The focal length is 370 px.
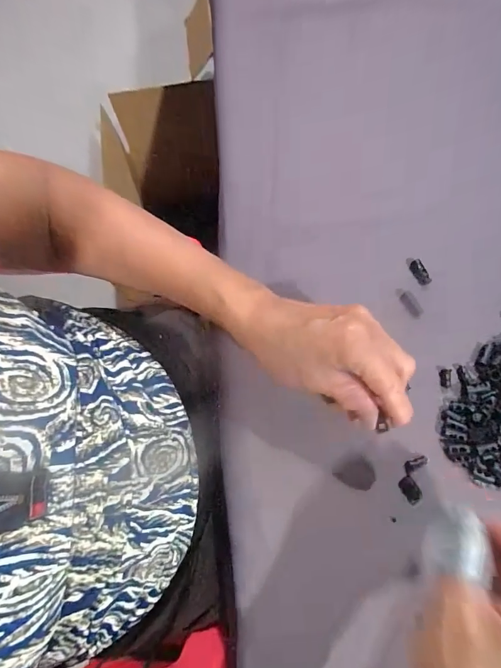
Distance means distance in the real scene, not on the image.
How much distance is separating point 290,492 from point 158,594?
0.476ft

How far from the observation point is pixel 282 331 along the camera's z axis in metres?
0.24

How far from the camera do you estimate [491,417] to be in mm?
286

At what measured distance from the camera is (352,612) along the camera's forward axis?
26.3 cm

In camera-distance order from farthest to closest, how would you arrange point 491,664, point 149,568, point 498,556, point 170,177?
point 170,177
point 149,568
point 498,556
point 491,664

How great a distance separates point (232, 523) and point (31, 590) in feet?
0.45

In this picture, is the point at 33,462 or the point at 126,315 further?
the point at 126,315

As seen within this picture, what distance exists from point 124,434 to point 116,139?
67.5 centimetres

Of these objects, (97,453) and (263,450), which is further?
(263,450)

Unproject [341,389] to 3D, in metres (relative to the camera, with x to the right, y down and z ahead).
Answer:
(0.064, 0.040, 0.252)

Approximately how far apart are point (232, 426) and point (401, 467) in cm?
14.4

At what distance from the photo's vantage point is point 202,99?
0.69 meters

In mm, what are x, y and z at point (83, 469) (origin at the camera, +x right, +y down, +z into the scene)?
(-112, 93, 246)

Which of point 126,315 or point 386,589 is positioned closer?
point 386,589

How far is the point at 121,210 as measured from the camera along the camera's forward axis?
1.022 feet

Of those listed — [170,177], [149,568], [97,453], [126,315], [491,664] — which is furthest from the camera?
[170,177]

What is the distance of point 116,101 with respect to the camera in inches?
29.10

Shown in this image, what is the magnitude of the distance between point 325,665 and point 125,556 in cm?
17.1

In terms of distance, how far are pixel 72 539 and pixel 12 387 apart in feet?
0.35

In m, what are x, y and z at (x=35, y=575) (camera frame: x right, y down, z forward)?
(-0.124, 0.140, 0.206)

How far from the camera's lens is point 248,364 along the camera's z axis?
0.32m

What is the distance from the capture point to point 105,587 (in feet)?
0.87

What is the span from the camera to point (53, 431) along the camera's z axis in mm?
229
